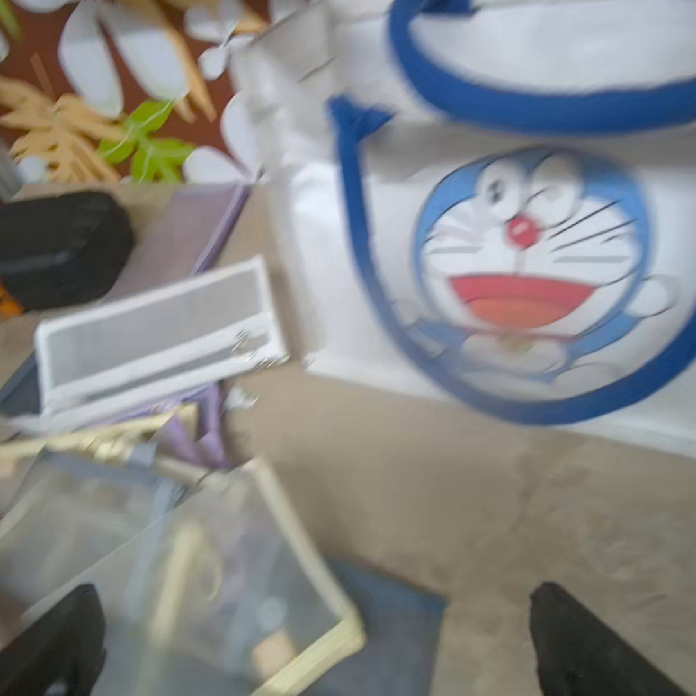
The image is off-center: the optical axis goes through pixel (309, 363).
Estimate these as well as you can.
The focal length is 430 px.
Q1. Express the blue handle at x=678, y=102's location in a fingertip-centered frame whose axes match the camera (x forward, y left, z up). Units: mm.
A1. (57, -128, 136)

